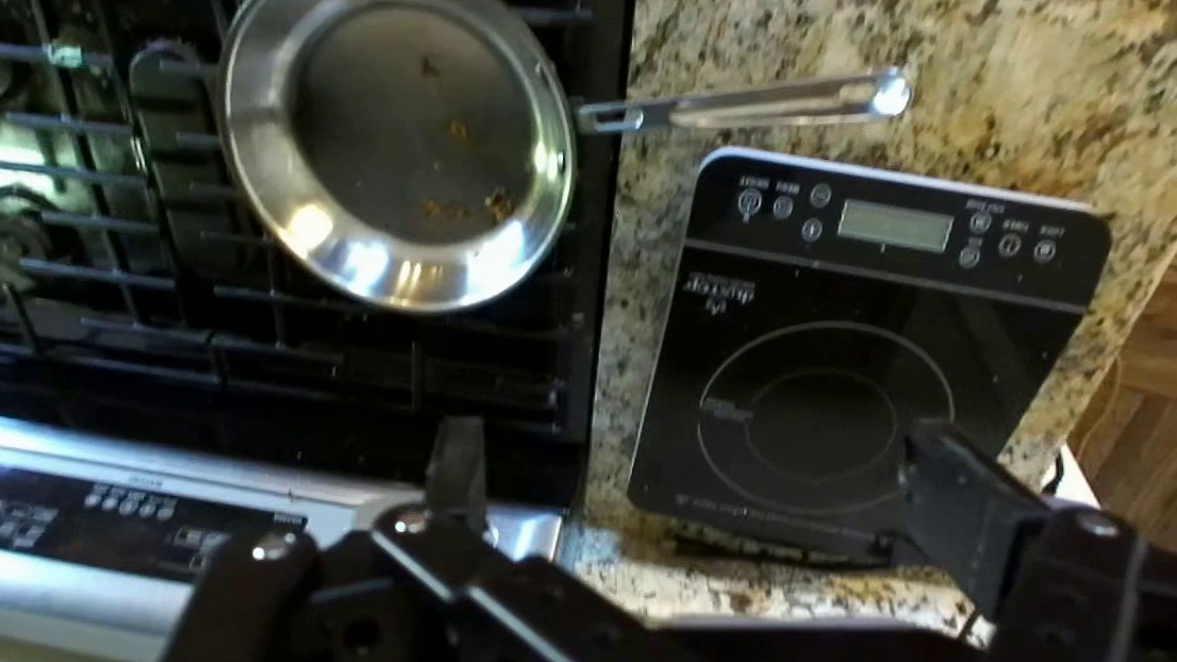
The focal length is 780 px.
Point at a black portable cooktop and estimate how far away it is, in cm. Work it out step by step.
Location: (825, 407)
Edge pixels: (669, 313), (1033, 397)
Span in pixels = √((1033 - 669)² + (397 - 313)²) = 374 px
Physical span ≈ 29.0 cm
Distance from the camera = focal length × physical span / span in pixels = 780 × 29.0 / 374 = 60.5 cm
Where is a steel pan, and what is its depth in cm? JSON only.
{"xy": [419, 129], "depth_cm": 60.5}
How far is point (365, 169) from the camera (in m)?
0.628
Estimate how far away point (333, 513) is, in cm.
68.9
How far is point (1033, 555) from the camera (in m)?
0.105
